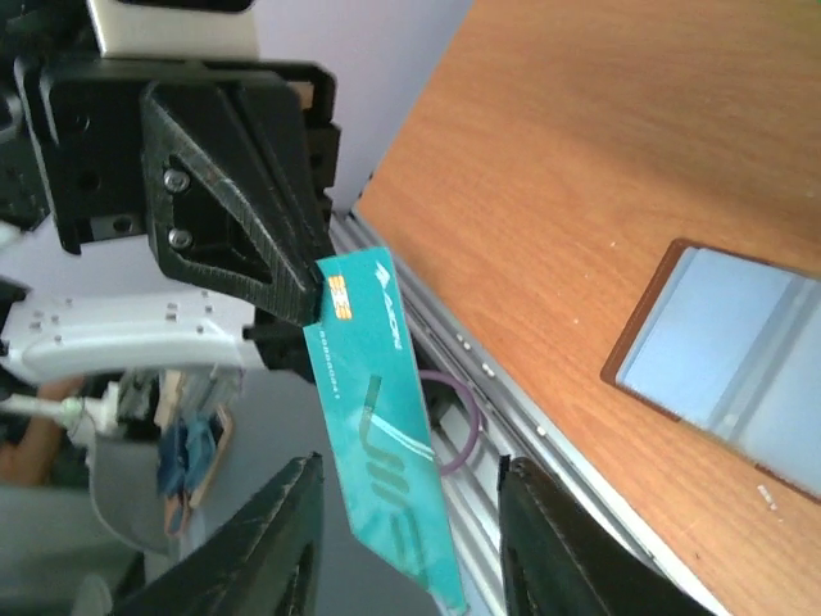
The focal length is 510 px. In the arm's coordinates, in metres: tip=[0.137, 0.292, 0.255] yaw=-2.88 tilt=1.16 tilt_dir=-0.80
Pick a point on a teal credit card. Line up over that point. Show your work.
Teal credit card: at (361, 347)
Spot straight below the gripper: (791, 533)
Gap right in the image ≈ -0.018 m
Gap up in the image ≈ 0.034 m
Image right, in the arm's axes = (cos(yaw), sin(yaw)) = (cos(-2.88), sin(-2.88)) = (-0.966, -0.259)
Image up, in the arm's axes = (-sin(yaw), cos(yaw)) = (0.259, -0.966)
Move = gap right · image right + gap up · image up = -0.018 · (-0.966, -0.259) + 0.034 · (0.259, -0.966) = (0.026, -0.028) m
New position = tip + move = (0.137, 0.292) + (0.026, -0.028) = (0.163, 0.264) m
Length of the move = √(0.026² + (-0.028)²) = 0.038 m
Lined up to begin with (within 0.02 m)? 0.038 ≥ 0.02, so no
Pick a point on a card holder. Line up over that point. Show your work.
Card holder: at (716, 349)
Spot straight below the gripper: (791, 533)
Gap right in the image ≈ -0.006 m
Gap up in the image ≈ 0.094 m
Image right, in the arm's axes = (cos(yaw), sin(yaw)) = (cos(-2.88), sin(-2.88)) = (-0.966, -0.259)
Image up, in the arm's axes = (-sin(yaw), cos(yaw)) = (0.259, -0.966)
Move = gap right · image right + gap up · image up = -0.006 · (-0.966, -0.259) + 0.094 · (0.259, -0.966) = (0.030, -0.089) m
New position = tip + move = (0.137, 0.292) + (0.030, -0.089) = (0.167, 0.203) m
Length of the move = √(0.030² + (-0.089)²) = 0.094 m
Lined up to begin with (within 0.02 m)? 0.094 ≥ 0.02, so no
